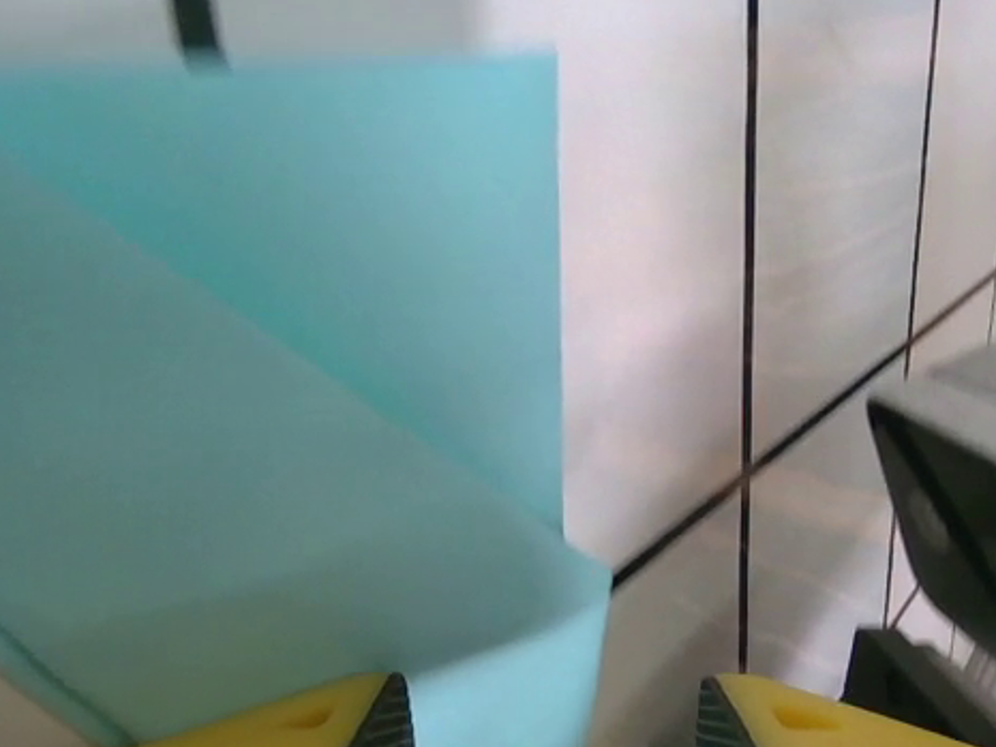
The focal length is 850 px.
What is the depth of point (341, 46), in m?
0.080
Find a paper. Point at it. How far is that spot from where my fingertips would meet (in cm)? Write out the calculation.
Where the fingertips would meet: pixel (552, 711), depth ≈ 9.4 cm
Paper: pixel (161, 516), depth ≈ 7.4 cm
Ahead = object depth − fingertip depth = 7.4 − 9.4 = -2.0 cm
Right of the fingertips ≈ -3.5 cm
Down from the fingertips ≈ -2.4 cm
Distance = √(ahead² + right² + down²) = √((-2.0)² + (-3.5)² + (-2.4)²) = 4.7 cm
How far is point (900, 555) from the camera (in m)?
0.272
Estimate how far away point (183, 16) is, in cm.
6.9
